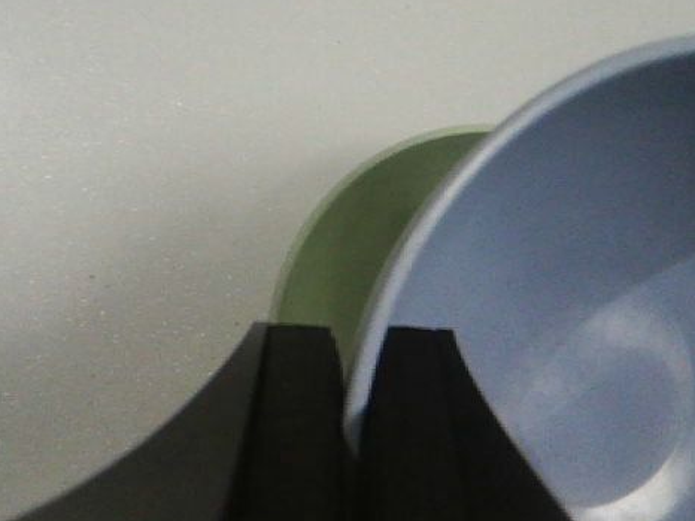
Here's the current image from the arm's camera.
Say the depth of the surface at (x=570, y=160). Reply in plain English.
Depth: 136 millimeters.

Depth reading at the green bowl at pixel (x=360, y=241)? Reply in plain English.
About 222 millimeters from the camera.

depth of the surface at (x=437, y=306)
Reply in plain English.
143 millimeters from the camera.

